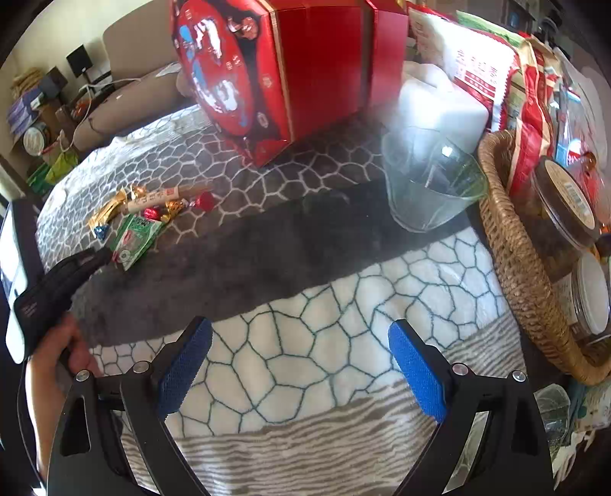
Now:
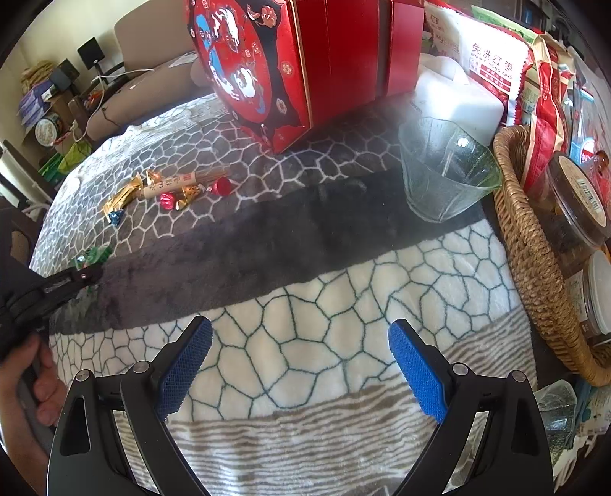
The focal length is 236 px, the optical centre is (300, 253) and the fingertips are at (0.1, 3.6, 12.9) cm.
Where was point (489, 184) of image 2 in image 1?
[474, 193]
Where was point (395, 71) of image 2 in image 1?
[378, 80]
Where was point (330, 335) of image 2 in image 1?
[316, 350]
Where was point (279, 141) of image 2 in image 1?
[261, 155]
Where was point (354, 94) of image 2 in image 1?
[337, 105]
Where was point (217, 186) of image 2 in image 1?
[200, 201]
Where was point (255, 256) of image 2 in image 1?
[239, 272]
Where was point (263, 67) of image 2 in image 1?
[244, 80]
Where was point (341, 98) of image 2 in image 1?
[322, 110]
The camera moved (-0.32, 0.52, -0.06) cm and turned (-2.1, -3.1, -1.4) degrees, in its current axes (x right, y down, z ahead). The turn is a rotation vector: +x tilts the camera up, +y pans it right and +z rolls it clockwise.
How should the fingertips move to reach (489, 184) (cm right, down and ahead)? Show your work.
Match in image 1: (474, 193)
Lens distortion: too large to triangulate
Depth: about 14.2 cm
Right of the camera: about 15.7 cm
Down from the camera: about -5.7 cm
From the fingertips = (right, down, depth) - fingertips = (15.7, -5.7, 14.2) - (0.1, 3.6, 12.9) = (15.6, -9.3, 1.3) cm
Between the fingers? no
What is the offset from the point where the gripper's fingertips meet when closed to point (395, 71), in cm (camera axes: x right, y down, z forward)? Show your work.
Match in image 1: (378, 80)
Lens distortion: too large to triangulate
Depth: about 16.5 cm
Right of the camera: about 9.3 cm
Down from the camera: about -17.8 cm
From the fingertips = (right, down, depth) - fingertips = (9.3, -17.8, 16.5) - (0.1, 3.6, 12.9) = (9.2, -21.4, 3.6) cm
Between the fingers? no
